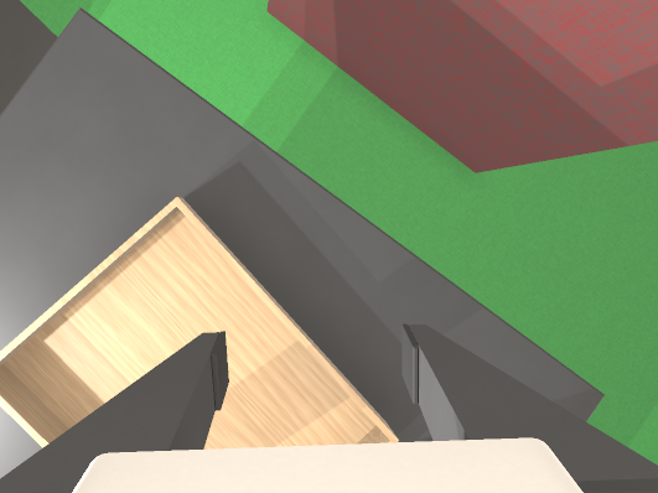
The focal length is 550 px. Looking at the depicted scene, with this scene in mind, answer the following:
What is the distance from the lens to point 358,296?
0.454 m

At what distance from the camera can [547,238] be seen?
4.099 ft

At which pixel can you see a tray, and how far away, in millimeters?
(160, 320), 426 millimeters

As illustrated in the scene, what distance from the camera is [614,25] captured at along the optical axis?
0.560 meters

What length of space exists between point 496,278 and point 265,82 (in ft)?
2.165

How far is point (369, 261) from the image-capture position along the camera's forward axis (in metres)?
0.453

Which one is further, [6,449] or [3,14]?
[3,14]

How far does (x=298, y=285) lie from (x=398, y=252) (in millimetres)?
88

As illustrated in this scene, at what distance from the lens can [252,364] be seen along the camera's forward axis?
1.443 ft

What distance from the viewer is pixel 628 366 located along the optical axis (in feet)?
4.265

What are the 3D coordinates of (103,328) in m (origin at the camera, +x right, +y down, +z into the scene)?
(-0.176, 0.064, 0.419)

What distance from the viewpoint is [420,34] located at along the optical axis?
81.4 centimetres

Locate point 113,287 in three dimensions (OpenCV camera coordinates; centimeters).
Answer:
(-16.8, 3.2, 41.9)

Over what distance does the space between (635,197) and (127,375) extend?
4.027 ft

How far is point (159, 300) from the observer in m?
0.425

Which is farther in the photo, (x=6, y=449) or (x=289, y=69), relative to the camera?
(x=289, y=69)

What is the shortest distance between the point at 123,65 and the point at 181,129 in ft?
0.215
